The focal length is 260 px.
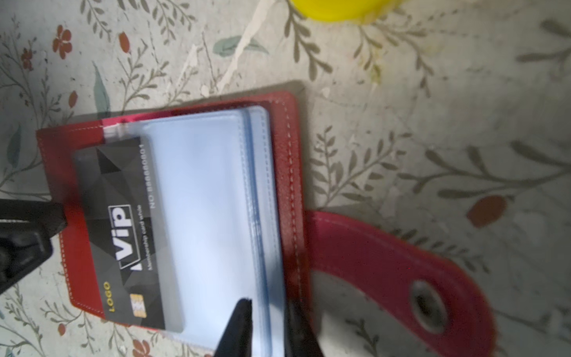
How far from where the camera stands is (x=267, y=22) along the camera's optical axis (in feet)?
0.310

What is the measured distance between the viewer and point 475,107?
7.9 centimetres

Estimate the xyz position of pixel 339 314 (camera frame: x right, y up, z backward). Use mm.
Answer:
(20, -48, -104)

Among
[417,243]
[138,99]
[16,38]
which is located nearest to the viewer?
[417,243]

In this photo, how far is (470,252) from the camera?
0.281ft

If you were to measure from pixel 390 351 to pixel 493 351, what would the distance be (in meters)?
0.030

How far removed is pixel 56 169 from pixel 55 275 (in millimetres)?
72

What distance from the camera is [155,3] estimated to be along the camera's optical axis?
0.109 metres

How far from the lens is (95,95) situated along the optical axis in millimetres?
131

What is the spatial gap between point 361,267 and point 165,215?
78 millimetres

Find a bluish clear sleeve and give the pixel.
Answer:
[206, 211]

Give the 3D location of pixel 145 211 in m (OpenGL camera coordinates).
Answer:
(-0.060, -0.013, -0.109)

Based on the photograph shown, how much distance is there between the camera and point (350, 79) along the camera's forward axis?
8.8 centimetres

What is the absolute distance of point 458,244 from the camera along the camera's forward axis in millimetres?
86

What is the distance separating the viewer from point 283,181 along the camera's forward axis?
0.316 ft

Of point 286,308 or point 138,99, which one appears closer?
point 286,308

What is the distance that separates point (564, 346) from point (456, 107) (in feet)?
0.229

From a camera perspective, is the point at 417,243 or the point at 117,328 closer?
the point at 417,243
